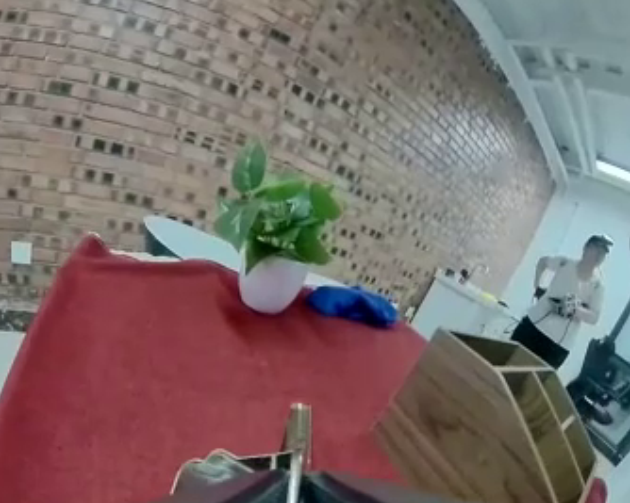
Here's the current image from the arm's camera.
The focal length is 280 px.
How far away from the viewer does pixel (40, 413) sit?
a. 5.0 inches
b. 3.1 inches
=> a.
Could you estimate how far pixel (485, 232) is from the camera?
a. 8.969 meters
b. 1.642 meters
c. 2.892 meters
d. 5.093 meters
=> c.
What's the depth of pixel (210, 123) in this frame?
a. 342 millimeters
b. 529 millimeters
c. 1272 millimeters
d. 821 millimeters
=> c.
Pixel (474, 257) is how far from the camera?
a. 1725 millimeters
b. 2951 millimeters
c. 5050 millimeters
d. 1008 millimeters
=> b.
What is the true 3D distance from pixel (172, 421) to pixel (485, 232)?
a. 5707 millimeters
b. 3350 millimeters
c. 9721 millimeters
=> b.
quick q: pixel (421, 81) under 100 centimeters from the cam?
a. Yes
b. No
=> b.
